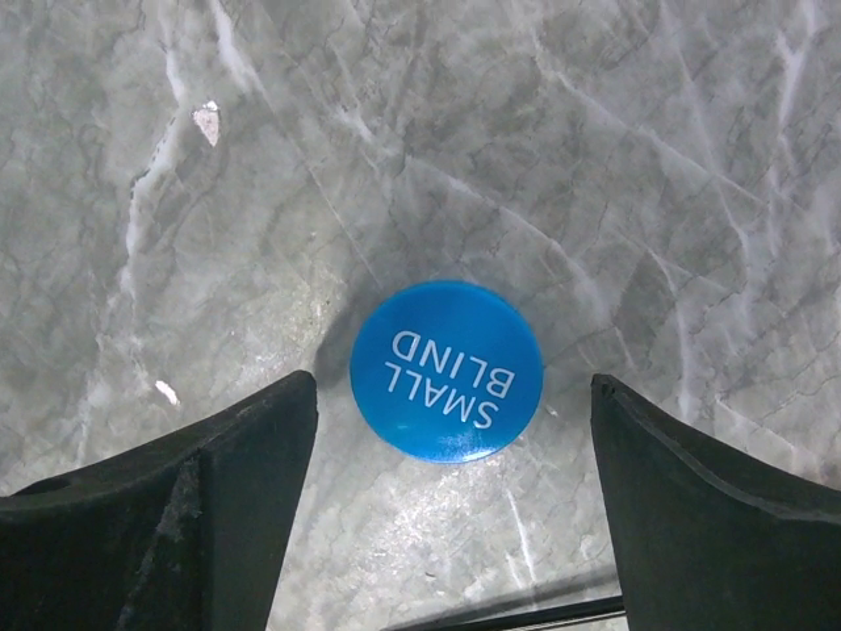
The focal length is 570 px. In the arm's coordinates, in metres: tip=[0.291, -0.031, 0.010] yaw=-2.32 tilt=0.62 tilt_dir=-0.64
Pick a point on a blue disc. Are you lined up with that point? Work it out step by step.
Blue disc: at (444, 360)
Going straight down, the gripper lands at: (450, 384)
Error right in the picture ≈ -0.002 m
Error up in the picture ≈ 0.006 m
Picture right, in the arm's axes = (cos(yaw), sin(yaw)) = (cos(-2.32), sin(-2.32)) = (-0.681, -0.732)
Picture up, in the arm's axes = (-sin(yaw), cos(yaw)) = (0.732, -0.681)
Move = error right · picture right + error up · picture up = -0.002 · (-0.681, -0.732) + 0.006 · (0.732, -0.681) = (0.006, -0.003) m
New position = tip + move = (0.291, -0.031) + (0.006, -0.003) = (0.297, -0.034) m
Distance to move = √(0.006² + (-0.003)²) = 0.007 m
Lined up (within 0.02 m)? 0.007 < 0.02, so yes
